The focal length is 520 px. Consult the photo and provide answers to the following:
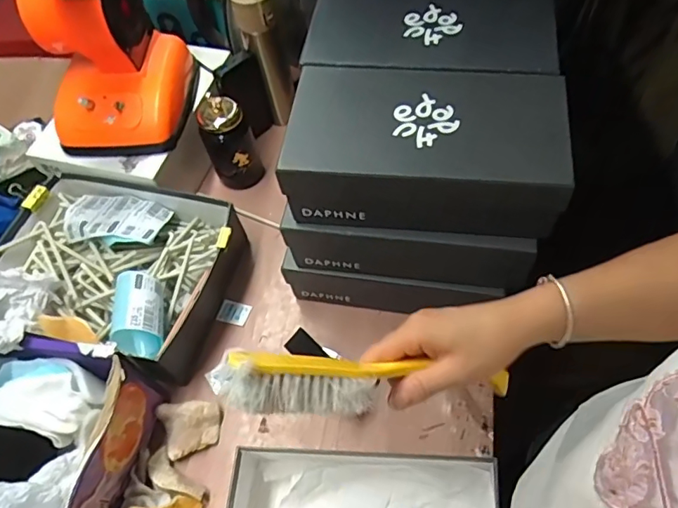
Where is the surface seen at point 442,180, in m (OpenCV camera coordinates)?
(0.104, -0.072, 0.512)

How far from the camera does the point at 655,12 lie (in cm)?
86.8

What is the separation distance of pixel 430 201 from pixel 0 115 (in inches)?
39.33

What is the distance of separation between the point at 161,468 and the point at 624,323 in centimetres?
55.9

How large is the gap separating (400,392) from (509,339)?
0.294 feet

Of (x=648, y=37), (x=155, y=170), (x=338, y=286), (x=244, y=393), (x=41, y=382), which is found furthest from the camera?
(x=648, y=37)

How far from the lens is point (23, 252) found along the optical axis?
2.567ft

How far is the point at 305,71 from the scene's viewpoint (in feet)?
1.980

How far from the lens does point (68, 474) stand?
0.586 m

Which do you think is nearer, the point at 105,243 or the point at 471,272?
the point at 471,272

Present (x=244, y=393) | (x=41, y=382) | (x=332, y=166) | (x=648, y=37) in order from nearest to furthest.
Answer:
(x=244, y=393)
(x=332, y=166)
(x=41, y=382)
(x=648, y=37)

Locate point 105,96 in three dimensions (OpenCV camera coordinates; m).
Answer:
(-0.331, -0.222, 0.776)

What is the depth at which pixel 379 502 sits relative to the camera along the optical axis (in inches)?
23.75

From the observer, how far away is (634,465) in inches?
11.27

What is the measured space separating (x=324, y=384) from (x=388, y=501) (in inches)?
13.59

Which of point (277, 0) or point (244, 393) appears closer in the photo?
point (244, 393)

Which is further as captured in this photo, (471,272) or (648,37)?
(648,37)

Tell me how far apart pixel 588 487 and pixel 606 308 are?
13.1cm

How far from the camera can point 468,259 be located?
59.4cm

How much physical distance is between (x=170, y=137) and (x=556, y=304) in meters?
0.628

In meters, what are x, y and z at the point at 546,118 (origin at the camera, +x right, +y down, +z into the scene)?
(0.229, -0.148, 0.565)

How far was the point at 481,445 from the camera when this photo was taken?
0.635m

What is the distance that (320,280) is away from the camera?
70.7cm
